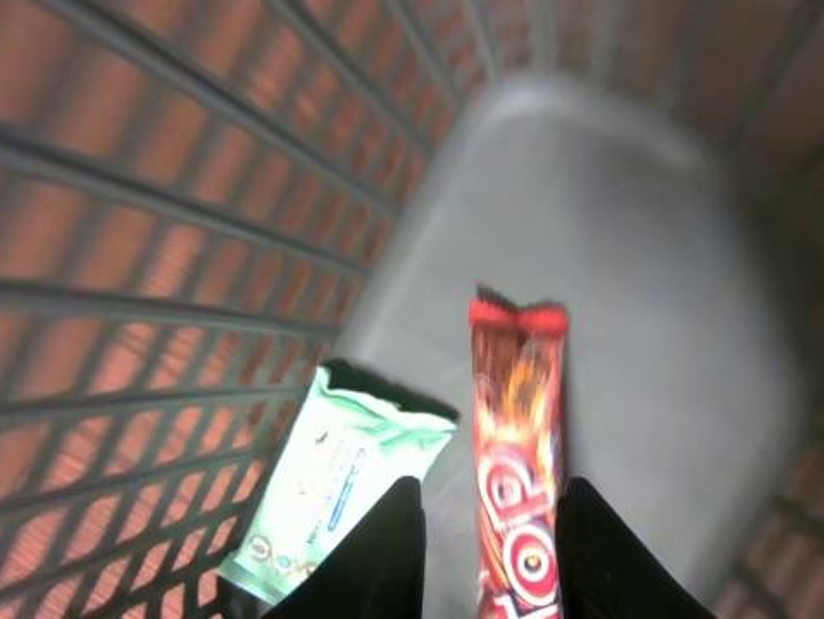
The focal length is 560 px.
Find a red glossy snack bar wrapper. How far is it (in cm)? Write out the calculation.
Location: (518, 335)
Endpoints: (474, 456), (561, 456)
Size in the image = 561 - 474 = 87 px
Actual size ≈ 4.3 cm
Depth = focal length × actual size / size in the image = 560 × 4.3 / 87 = 27.7 cm
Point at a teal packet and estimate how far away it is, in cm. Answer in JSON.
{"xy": [371, 431], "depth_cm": 28.7}
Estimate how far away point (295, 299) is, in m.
0.258
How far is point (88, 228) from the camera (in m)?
0.157
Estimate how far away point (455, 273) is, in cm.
30.7
